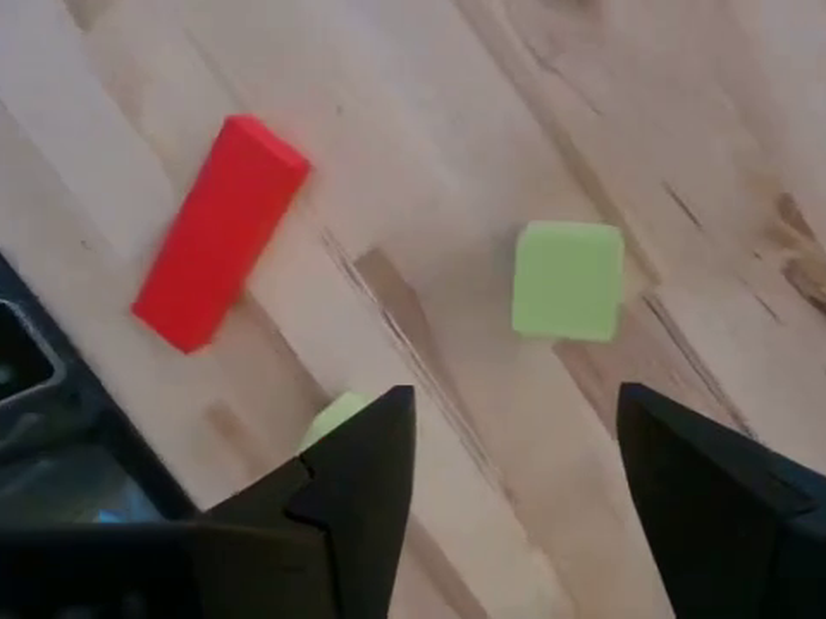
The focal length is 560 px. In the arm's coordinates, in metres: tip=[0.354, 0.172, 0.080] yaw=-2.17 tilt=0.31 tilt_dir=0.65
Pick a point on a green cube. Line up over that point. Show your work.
Green cube: pixel (568, 281)
Where the gripper would land: (563, 325)
Gap right in the image ≈ 0.001 m
Gap up in the image ≈ 0.014 m
Image right, in the arm's axes = (cos(yaw), sin(yaw)) = (cos(-2.17), sin(-2.17)) = (-0.564, -0.826)
Image up, in the arm's axes = (-sin(yaw), cos(yaw)) = (0.826, -0.564)
Move = gap right × image right + gap up × image up = 0.001 × (-0.564, -0.826) + 0.014 × (0.826, -0.564) = (0.011, -0.009) m
Goal = tip + move = (0.354, 0.172) + (0.011, -0.009) = (0.365, 0.163) m
Length of the move = √(0.011² + (-0.009)²) = 0.014 m
Lined up to begin with (within 0.02 m)? 0.014 < 0.02, so yes
